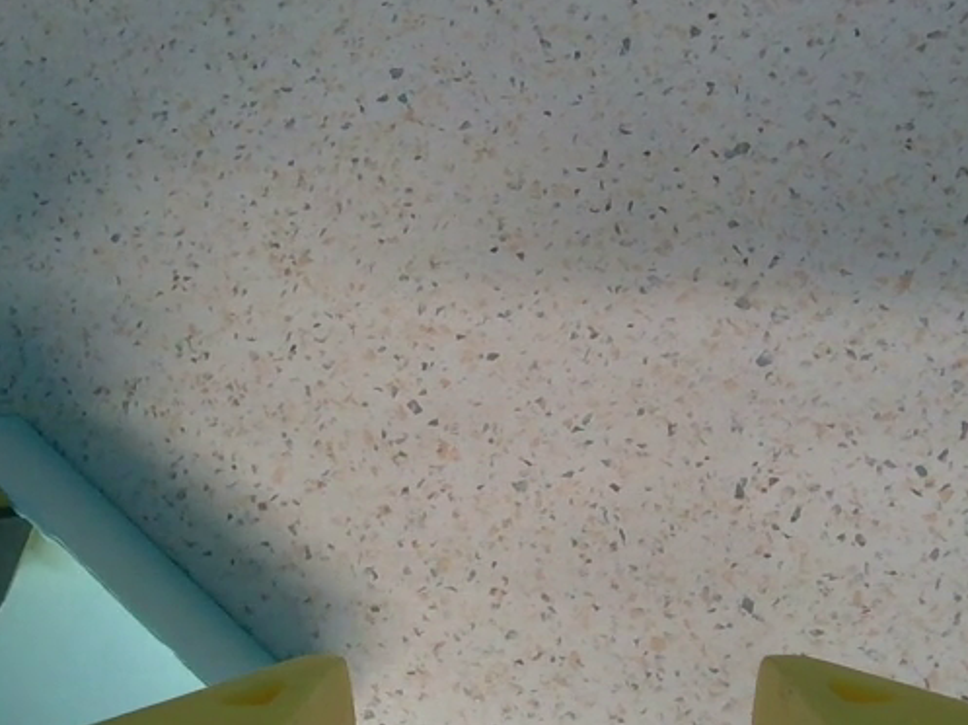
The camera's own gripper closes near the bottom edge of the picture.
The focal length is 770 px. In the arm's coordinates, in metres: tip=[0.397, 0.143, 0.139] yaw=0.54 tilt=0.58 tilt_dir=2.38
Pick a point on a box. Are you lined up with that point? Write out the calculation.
Box: pixel (71, 636)
Going straight down, the gripper lands at: (627, 574)
Gap right in the image ≈ -0.167 m
Gap up in the image ≈ -0.019 m
Image right, in the arm's axes = (cos(yaw), sin(yaw)) = (cos(0.54), sin(0.54)) = (0.858, 0.514)
Image up, in the arm's axes = (-sin(yaw), cos(yaw)) = (-0.514, 0.858)
Move = gap right × image right + gap up × image up = -0.167 × (0.858, 0.514) + (-0.019) × (-0.514, 0.858) = (-0.134, -0.102) m
Target = tip + move = (0.397, 0.143) + (-0.134, -0.102) = (0.263, 0.041) m
Distance to move = √((-0.134)² + (-0.102)²) = 0.168 m
Lined up (within 0.02 m)? 0.168 ≥ 0.02, so no
